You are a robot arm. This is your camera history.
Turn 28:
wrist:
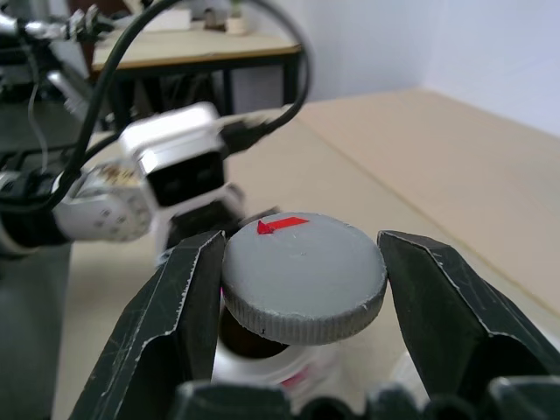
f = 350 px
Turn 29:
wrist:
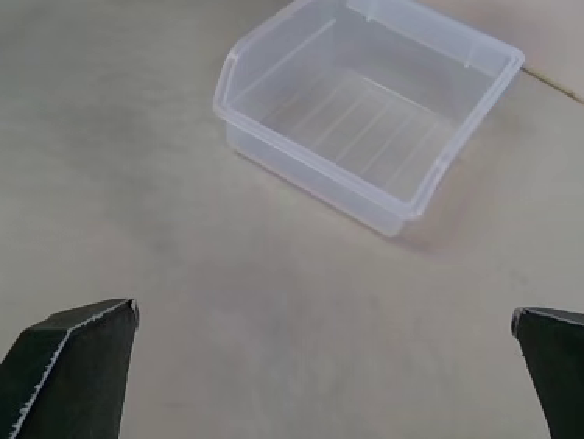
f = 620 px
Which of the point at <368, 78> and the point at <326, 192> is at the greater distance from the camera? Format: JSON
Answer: {"answer": "point at <368, 78>"}
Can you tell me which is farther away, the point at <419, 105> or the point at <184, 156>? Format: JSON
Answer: {"answer": "point at <419, 105>"}
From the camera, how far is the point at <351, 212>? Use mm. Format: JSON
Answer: {"answer_mm": 274}
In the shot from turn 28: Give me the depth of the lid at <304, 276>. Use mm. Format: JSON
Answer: {"answer_mm": 94}
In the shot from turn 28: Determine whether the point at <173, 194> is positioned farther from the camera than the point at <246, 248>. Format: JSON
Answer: {"answer": true}
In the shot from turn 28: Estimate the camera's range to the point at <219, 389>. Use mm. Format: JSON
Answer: {"answer_mm": 52}
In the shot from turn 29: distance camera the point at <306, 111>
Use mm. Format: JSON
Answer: {"answer_mm": 329}
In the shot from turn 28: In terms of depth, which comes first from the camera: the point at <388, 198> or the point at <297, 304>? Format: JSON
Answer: {"answer": "point at <297, 304>"}
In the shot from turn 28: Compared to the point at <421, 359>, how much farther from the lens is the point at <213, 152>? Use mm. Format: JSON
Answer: {"answer_mm": 106}
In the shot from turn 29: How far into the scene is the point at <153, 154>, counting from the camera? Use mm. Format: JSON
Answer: {"answer_mm": 284}
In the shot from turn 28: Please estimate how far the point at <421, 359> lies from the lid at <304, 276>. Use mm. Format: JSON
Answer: {"answer_mm": 34}
